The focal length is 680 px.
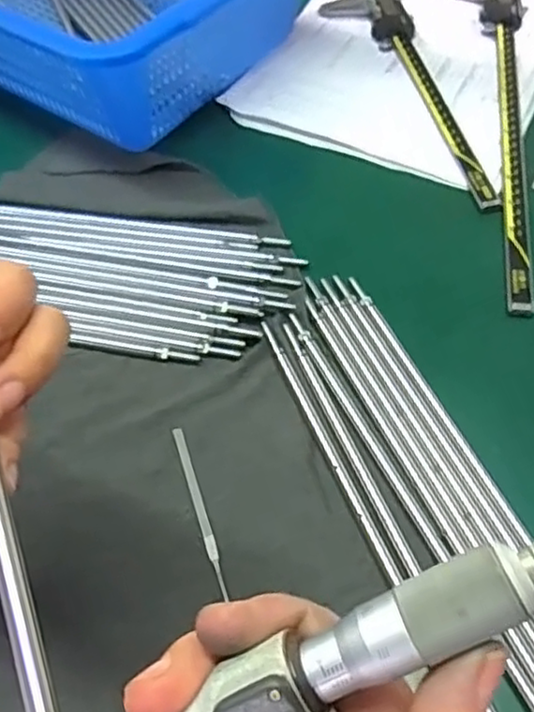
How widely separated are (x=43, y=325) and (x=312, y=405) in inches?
7.43

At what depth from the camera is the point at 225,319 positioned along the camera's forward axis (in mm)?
421

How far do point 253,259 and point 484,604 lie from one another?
1.095 feet

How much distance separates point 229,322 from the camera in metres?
0.420

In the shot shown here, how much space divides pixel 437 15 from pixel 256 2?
8.01 inches

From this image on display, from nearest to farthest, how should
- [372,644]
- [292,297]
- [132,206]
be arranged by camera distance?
[372,644], [292,297], [132,206]

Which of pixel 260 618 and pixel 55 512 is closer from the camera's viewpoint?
pixel 260 618

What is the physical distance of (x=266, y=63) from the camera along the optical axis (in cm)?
57.1

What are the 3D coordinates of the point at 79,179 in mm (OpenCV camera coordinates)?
(-133, -125, 498)

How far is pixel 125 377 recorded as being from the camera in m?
0.410

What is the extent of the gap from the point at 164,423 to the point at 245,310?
88mm

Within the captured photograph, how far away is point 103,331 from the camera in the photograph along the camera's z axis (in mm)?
421

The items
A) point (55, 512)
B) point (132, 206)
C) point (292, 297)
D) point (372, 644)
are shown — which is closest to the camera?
point (372, 644)

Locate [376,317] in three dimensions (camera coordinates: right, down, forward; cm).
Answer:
(6.9, -2.4, 42.6)

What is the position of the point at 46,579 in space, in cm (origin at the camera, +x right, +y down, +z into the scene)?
(-11.3, 11.6, 35.7)

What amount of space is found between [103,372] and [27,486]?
8.2 centimetres

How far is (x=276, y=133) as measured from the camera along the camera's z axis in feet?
1.736

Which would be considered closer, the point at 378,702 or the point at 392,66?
the point at 378,702

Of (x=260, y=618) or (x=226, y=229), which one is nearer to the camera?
(x=260, y=618)

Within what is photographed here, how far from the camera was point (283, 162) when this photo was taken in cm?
52.6

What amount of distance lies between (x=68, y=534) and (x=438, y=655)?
26.1 centimetres

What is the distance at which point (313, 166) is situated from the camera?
520 millimetres

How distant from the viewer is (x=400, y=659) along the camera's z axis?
0.480 feet
